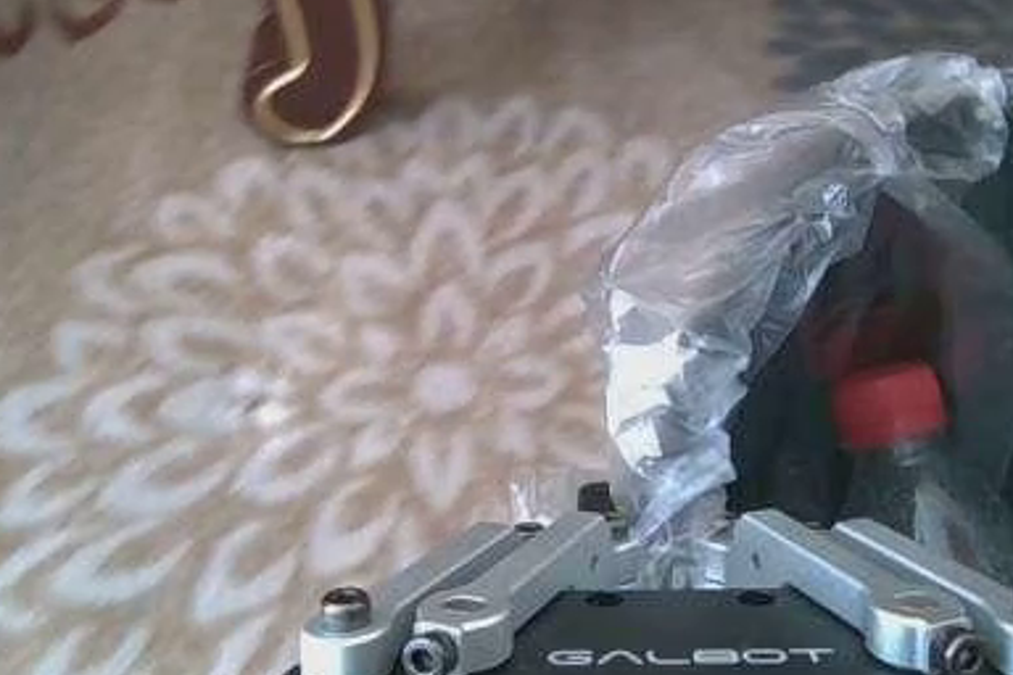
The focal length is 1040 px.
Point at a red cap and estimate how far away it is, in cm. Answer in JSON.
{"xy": [882, 404], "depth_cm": 20.6}
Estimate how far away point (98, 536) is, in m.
0.486
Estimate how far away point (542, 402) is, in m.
0.543
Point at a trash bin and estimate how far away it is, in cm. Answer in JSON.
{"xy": [977, 206], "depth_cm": 21.2}
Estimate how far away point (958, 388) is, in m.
0.209
